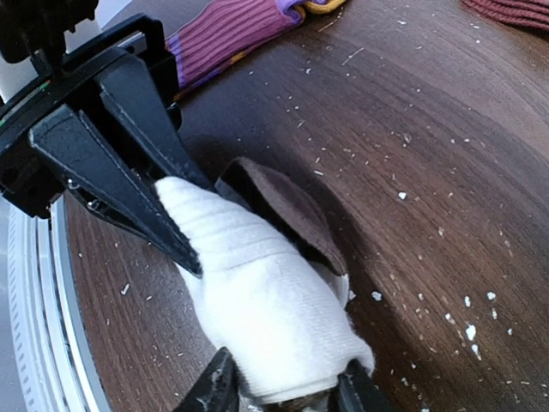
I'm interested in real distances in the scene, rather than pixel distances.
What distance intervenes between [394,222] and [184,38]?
223mm

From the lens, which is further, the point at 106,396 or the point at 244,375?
the point at 106,396

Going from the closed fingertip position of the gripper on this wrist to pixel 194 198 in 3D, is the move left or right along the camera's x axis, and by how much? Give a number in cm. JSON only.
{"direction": "left", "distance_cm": 2.8}

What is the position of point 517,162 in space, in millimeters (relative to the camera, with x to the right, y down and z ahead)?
(103, -18, 96)

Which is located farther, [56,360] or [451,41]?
[56,360]

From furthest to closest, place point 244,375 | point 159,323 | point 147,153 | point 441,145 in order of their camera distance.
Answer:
point 159,323
point 441,145
point 147,153
point 244,375

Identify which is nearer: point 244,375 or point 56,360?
point 244,375

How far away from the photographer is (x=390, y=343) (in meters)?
0.09

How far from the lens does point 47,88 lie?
3.24 inches

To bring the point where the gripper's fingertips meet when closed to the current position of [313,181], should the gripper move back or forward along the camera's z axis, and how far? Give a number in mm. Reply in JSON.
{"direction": "forward", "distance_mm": 38}

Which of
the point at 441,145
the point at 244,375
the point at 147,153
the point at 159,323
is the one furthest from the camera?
the point at 159,323

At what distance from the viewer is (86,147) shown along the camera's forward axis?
8.1 centimetres

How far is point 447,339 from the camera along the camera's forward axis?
0.09 m

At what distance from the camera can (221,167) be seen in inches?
6.04

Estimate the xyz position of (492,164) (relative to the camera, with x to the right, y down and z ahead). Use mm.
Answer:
(91, -17, 101)

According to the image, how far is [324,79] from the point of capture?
150 mm

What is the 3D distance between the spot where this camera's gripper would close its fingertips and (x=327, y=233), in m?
0.05

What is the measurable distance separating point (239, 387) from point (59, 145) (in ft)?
0.31

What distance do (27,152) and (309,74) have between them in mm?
145

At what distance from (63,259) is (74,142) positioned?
165 millimetres

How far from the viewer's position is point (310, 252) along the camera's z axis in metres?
0.10

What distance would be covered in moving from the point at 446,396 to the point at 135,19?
0.20 meters

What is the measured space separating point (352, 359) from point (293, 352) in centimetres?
1.8

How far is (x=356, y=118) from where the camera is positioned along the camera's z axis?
5.25 inches

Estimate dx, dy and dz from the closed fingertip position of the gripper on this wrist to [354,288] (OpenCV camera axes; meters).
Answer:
(0.028, -0.022, 0.015)

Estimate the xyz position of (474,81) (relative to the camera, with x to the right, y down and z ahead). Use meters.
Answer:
(0.099, -0.062, 0.116)

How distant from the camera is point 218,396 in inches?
2.50
